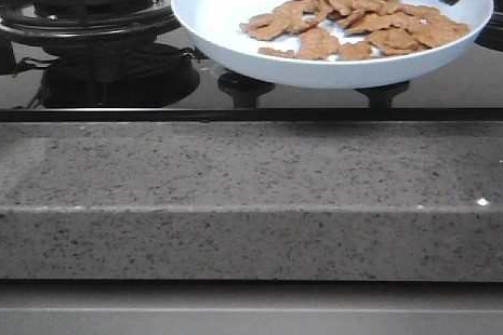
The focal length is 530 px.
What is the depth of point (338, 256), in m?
0.241
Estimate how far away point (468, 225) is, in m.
0.234
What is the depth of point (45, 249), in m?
0.242
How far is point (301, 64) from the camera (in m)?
0.240
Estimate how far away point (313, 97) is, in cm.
86.1
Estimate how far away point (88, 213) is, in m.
0.234
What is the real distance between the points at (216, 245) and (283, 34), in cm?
12.5
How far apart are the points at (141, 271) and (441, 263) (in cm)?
13.8
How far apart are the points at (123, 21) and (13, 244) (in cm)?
26.9
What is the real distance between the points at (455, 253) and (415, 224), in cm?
2.5
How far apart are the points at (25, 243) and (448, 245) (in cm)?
19.1
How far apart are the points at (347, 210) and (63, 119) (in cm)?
18.5
